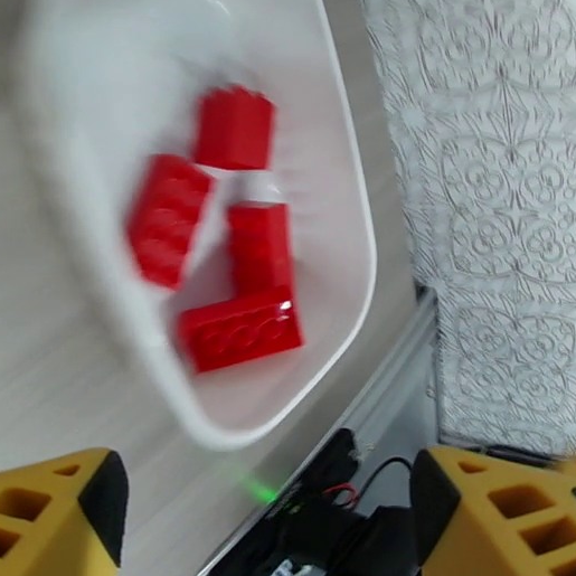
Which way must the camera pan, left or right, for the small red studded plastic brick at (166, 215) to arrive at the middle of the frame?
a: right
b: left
b: left
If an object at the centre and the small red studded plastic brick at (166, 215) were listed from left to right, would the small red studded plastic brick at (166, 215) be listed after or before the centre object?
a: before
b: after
a: before
